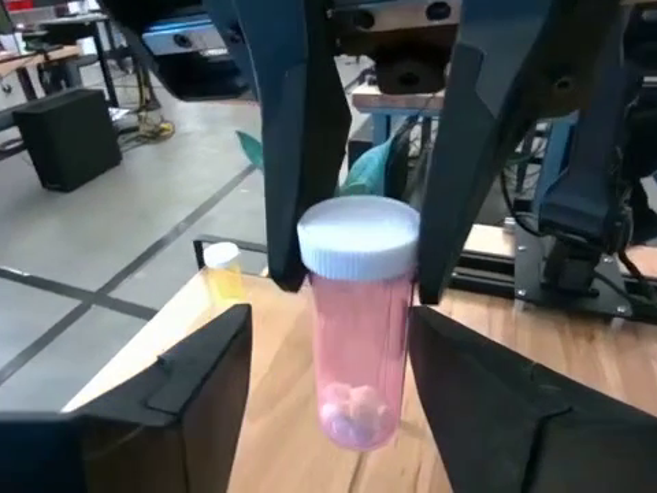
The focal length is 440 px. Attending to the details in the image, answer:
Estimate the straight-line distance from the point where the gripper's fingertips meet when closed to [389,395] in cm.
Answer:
2.8

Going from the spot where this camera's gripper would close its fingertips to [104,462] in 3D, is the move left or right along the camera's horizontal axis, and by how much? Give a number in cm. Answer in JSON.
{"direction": "left", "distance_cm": 2.1}

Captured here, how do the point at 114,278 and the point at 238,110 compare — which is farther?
the point at 238,110

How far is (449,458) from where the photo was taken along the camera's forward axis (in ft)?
0.285

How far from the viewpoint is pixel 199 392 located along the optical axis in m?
0.062

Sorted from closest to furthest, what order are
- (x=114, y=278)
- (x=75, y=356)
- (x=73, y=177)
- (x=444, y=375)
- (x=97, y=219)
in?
(x=444, y=375), (x=75, y=356), (x=114, y=278), (x=97, y=219), (x=73, y=177)

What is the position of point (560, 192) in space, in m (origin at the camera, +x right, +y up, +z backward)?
(0.263, 0.061, -0.520)

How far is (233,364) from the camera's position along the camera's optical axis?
3.21 inches

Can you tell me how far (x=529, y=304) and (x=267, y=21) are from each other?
56.7 centimetres

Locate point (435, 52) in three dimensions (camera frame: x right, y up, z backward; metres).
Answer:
(0.036, 0.065, -0.151)

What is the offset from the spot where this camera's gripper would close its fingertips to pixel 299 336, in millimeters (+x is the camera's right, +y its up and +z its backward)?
(-26, -49, -231)

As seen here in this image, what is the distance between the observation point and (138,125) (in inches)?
152.08

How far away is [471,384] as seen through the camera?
0.257 ft

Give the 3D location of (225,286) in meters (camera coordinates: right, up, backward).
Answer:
(-0.083, -0.032, -0.349)

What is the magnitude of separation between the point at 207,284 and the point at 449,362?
0.343m

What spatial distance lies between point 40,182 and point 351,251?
3.748 m

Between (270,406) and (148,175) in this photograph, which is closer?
(270,406)

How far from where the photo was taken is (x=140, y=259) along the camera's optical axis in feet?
7.461

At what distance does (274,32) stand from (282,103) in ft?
0.059

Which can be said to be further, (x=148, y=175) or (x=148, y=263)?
(x=148, y=175)

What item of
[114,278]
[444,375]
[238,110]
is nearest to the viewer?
[444,375]

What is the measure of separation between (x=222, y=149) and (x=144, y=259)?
60.70 inches

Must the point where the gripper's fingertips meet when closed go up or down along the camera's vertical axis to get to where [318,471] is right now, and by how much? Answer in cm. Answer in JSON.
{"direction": "down", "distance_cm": 10.7}

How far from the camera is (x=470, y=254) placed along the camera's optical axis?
2.170ft

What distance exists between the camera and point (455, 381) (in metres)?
0.084

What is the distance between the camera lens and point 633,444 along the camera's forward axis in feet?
0.158
